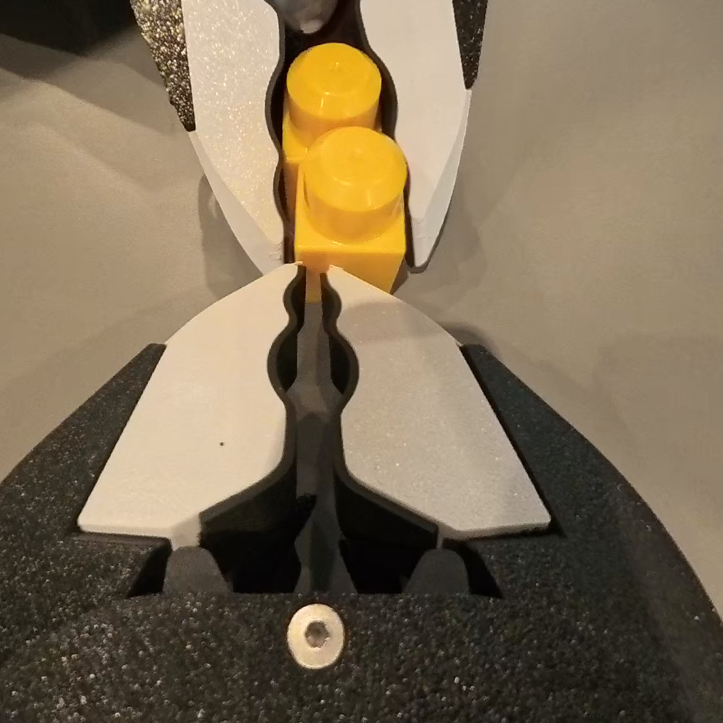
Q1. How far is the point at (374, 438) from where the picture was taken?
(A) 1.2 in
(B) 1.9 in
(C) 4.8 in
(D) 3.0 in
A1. D

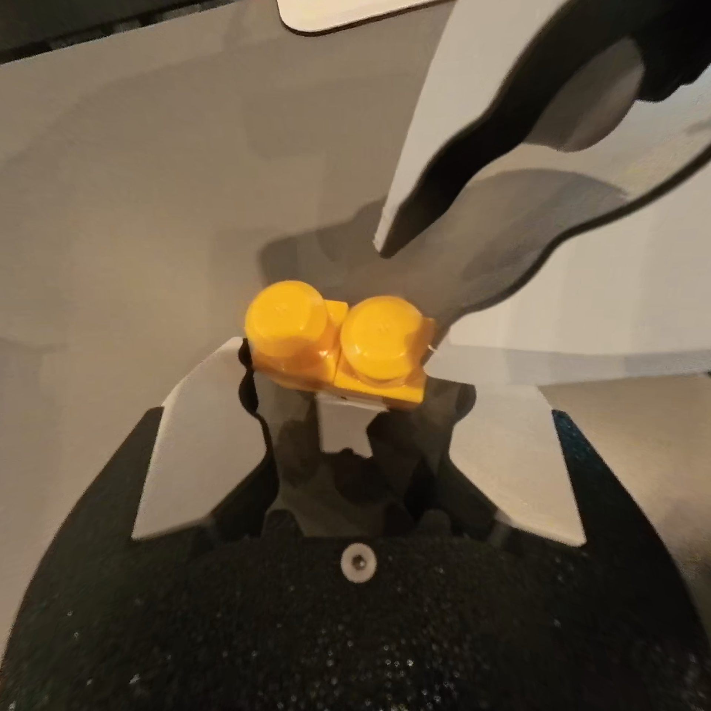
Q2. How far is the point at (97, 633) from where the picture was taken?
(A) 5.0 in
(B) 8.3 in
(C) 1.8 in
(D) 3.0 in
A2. C

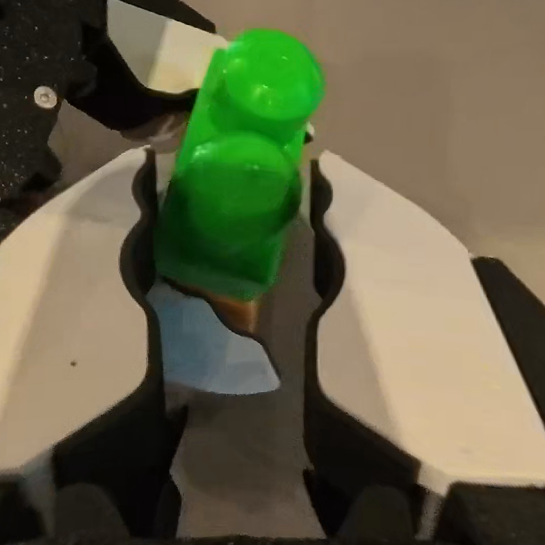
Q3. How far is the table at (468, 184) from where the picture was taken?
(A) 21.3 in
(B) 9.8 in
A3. B

